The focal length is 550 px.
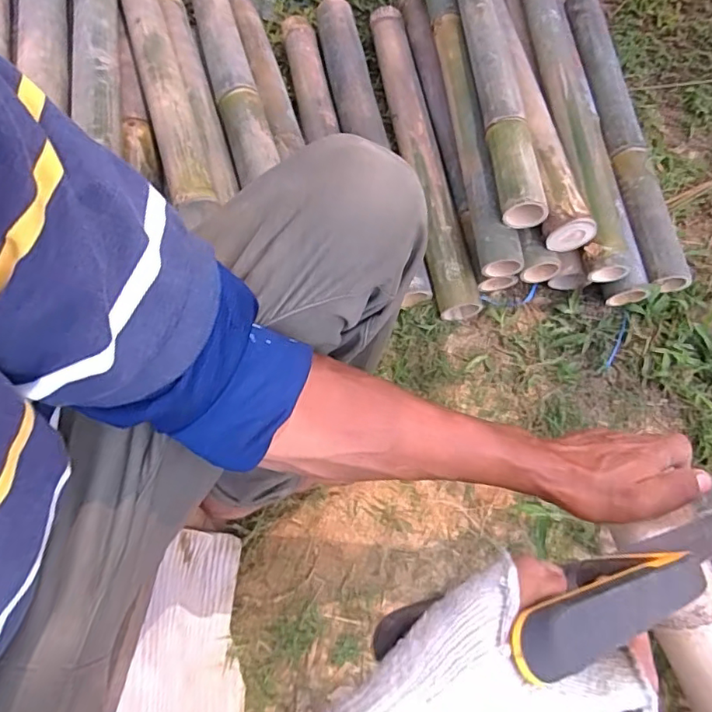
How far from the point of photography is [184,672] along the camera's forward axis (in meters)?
0.630

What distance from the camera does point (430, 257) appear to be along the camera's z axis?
0.786 meters

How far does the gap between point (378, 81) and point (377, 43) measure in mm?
69

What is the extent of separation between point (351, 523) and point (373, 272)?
42.4cm

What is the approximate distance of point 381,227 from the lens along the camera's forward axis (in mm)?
354

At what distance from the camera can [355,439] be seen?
0.385 metres

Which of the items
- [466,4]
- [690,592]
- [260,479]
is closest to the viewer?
[690,592]

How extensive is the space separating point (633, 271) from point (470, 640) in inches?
24.22

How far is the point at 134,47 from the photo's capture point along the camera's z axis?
31.46 inches

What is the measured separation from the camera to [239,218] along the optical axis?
0.364m

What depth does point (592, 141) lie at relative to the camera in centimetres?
77.7

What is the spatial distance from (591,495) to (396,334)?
421 millimetres

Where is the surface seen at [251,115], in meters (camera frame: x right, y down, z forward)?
(-0.156, -0.367, 0.789)

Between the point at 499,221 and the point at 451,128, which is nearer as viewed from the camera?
the point at 499,221

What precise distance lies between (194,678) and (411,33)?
99.5 cm

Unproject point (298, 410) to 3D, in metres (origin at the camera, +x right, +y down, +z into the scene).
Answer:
(-0.035, 0.031, 0.367)

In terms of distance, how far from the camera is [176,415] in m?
0.322

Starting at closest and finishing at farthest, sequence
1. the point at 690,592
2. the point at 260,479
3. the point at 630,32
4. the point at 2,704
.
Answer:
the point at 690,592 → the point at 2,704 → the point at 260,479 → the point at 630,32

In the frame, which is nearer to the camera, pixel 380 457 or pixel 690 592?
pixel 690 592

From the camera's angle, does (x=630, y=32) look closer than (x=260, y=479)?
No

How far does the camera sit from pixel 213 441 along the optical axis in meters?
0.348

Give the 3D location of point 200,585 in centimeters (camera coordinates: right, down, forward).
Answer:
(-16.8, 24.3, 66.9)

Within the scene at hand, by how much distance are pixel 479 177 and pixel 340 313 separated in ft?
1.547
